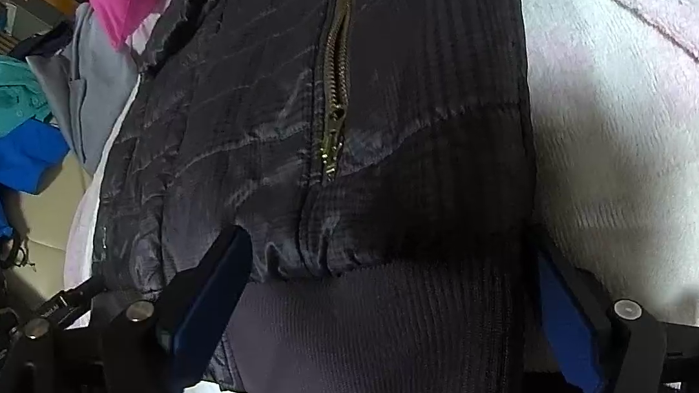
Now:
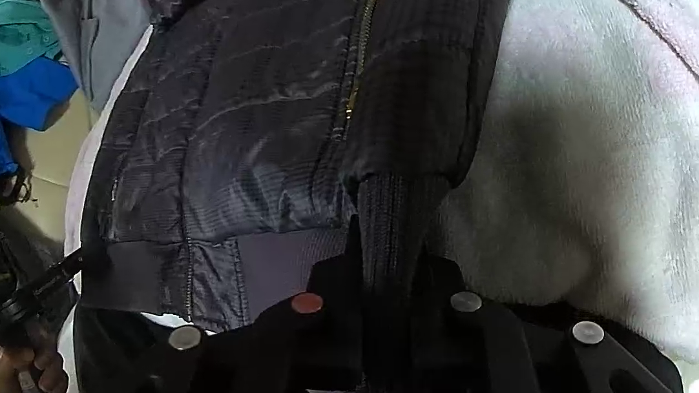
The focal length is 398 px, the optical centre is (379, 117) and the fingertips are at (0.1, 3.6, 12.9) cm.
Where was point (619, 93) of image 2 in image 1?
[633, 116]
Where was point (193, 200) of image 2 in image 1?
[171, 247]
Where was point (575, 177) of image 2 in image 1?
[589, 225]
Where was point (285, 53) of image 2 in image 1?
[254, 92]
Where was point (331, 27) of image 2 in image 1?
[295, 59]
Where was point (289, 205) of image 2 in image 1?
[277, 257]
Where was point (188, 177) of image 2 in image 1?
[166, 224]
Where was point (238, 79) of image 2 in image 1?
[211, 123]
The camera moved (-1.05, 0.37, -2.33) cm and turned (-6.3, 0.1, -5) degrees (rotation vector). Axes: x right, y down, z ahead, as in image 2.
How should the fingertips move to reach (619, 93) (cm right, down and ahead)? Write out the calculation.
Match in image 1: (633, 116)
Lens distortion: too large to triangulate
Depth by eye: about 12.5 cm
Right of the camera: about 8.7 cm
Down from the camera: about -0.9 cm
Offset = (right, down, depth) - fingertips = (8.7, -0.9, 12.5) - (0.1, 3.6, 12.9) = (8.6, -4.5, -0.4) cm
Between the fingers? no
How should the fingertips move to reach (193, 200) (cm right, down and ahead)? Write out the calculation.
Match in image 1: (171, 247)
Lens distortion: too large to triangulate
Depth by eye: about 22.8 cm
Right of the camera: about -11.7 cm
Down from the camera: about 5.2 cm
Offset = (right, down, depth) - fingertips = (-11.7, 5.2, 22.8) - (0.1, 3.6, 12.9) = (-11.8, 1.6, 9.9) cm
Between the fingers? no
